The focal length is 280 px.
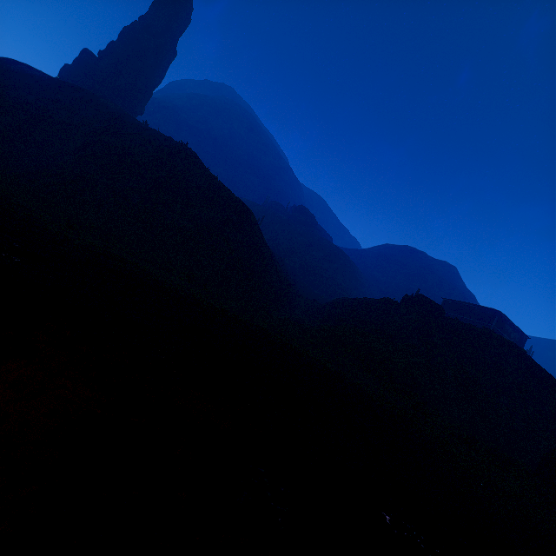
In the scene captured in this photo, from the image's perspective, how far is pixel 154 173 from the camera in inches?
1051

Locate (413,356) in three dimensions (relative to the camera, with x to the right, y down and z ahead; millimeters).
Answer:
(10767, 6226, 22016)

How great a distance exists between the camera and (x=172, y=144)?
32625mm

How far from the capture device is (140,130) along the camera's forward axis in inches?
1325

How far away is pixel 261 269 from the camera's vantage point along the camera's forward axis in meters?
29.4

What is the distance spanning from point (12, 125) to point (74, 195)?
40.9ft

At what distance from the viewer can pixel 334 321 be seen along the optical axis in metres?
26.9

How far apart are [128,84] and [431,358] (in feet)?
195

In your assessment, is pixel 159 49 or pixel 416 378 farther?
pixel 159 49

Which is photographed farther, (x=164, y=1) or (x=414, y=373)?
(x=164, y=1)

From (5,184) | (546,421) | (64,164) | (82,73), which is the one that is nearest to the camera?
(5,184)

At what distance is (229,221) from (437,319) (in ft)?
74.2

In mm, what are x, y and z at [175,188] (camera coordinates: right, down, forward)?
(-9929, -8588, 26812)

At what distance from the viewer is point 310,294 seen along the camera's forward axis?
46.2 metres

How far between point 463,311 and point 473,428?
28644 mm

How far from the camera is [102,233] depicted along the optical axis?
17516 mm

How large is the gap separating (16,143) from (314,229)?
5543cm

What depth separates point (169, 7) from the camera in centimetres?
4897

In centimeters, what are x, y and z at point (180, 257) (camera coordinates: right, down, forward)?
(-800, -167, 2277)

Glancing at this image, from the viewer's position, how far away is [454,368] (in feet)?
70.7

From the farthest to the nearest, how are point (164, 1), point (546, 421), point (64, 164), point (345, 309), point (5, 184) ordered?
point (164, 1) → point (345, 309) → point (64, 164) → point (546, 421) → point (5, 184)

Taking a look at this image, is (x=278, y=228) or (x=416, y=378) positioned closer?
(x=416, y=378)

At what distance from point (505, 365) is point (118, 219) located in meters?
32.9
